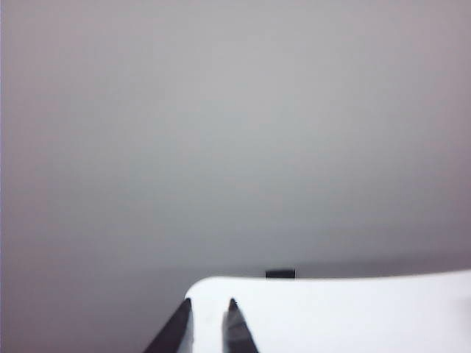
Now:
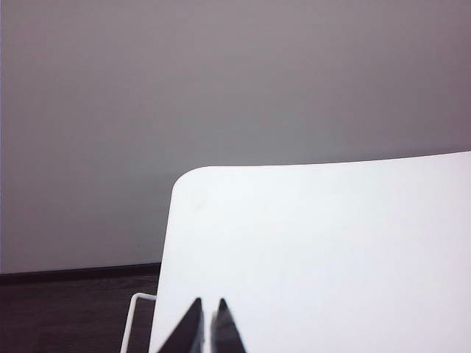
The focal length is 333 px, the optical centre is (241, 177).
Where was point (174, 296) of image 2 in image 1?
out of view
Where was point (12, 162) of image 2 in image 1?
[30, 254]
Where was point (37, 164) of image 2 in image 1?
[53, 256]
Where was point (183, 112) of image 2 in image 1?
[193, 215]
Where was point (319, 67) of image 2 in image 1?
[314, 182]
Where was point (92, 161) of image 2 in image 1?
[104, 255]
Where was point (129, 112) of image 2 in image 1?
[145, 213]
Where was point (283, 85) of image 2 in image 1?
[283, 195]
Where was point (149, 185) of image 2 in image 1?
[154, 279]
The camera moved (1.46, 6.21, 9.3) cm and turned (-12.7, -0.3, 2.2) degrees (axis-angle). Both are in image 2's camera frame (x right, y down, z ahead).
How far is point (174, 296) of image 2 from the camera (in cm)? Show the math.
Same point in image 1: out of view, so can't triangulate
Estimated depth ~ 32.0 cm
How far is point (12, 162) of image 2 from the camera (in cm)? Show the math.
Same point in image 1: (30, 254)
Lens distortion: small
Without the rotation = (30, 254) rotated by (12.7, 0.3, -2.2) degrees = (40, 186)
Shift in x = 40 - 12 = 28 px
Pixels from centre = 40 - 241 = -201 px
Depth = (focal length * move right - pixels from centre * move ahead) / shift = (333 * 1.46 - (-201) * 9.3) / 28 = (486.18 - (-1869.3)) / 28 = 2355.48 / 28 = 84.1 cm
